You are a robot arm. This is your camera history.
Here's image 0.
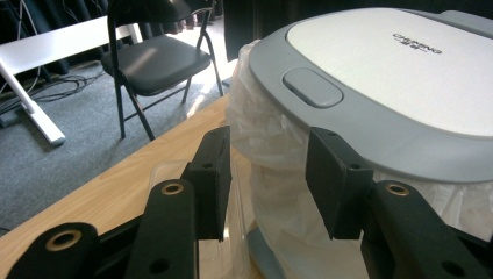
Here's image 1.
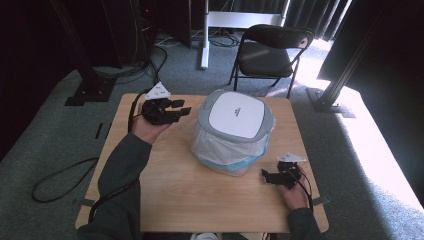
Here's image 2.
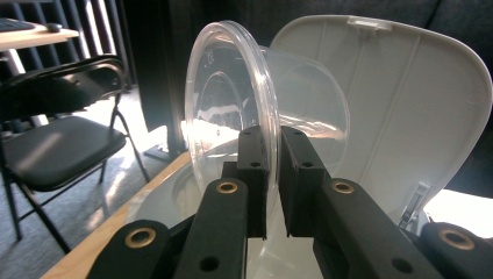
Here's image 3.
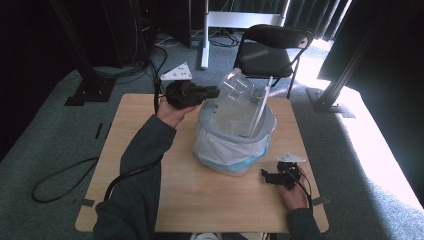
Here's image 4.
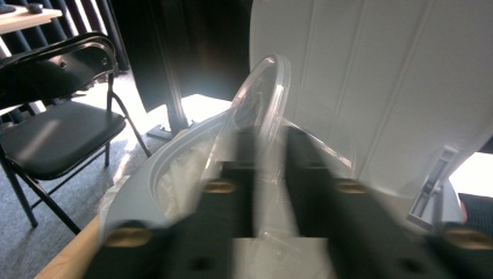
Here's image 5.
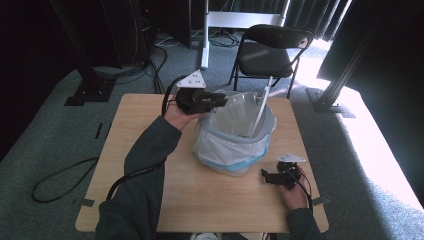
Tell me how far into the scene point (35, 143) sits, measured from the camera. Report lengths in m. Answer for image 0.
1.297 m
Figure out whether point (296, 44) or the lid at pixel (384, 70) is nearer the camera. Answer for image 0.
the lid at pixel (384, 70)
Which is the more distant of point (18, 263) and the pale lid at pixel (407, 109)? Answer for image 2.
point (18, 263)
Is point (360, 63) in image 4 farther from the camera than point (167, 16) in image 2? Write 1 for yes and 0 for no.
0
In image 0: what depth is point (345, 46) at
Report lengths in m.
0.180 m
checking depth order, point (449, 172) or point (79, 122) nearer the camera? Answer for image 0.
point (449, 172)
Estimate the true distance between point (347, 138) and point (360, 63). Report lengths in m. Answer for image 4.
0.055 m
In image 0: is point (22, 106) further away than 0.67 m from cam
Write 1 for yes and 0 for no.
1
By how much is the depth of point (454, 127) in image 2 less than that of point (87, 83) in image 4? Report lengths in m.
0.656 m
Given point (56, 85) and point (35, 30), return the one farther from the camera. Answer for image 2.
point (35, 30)
